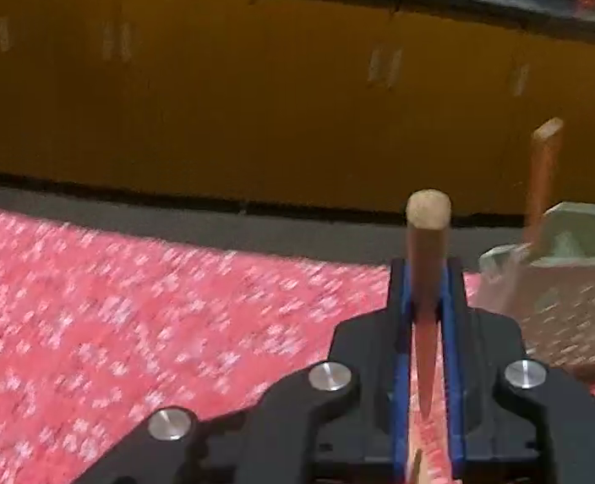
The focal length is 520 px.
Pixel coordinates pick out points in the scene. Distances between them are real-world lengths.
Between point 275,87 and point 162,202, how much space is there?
561 millimetres

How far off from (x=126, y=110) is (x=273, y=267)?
1146 millimetres

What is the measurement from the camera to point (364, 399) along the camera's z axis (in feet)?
0.27

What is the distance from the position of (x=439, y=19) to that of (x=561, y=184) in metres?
0.73

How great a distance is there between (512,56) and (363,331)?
1.46m

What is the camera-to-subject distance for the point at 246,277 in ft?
1.58

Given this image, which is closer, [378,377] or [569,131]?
[378,377]

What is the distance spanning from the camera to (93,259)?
1.559ft

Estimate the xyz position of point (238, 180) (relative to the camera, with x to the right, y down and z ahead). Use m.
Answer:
(-0.182, -0.182, 1.590)

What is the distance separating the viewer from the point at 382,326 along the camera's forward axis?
0.319 feet

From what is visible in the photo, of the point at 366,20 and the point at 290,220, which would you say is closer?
the point at 366,20

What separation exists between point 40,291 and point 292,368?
0.774ft

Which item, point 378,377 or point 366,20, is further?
point 366,20

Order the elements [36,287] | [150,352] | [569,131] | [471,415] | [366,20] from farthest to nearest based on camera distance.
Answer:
[569,131] > [366,20] > [36,287] > [150,352] > [471,415]

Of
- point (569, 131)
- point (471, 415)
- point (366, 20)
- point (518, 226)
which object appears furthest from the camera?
point (518, 226)

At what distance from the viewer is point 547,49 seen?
4.269 feet

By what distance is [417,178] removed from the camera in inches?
61.90

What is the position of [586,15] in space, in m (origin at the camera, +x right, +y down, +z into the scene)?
(0.892, -0.699, 1.329)

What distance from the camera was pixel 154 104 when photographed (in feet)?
4.73

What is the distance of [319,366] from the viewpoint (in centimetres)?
8.6

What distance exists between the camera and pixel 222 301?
45.5 centimetres

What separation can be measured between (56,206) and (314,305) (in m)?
1.41

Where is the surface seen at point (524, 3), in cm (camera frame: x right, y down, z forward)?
(64.7, -69.1, 129.5)
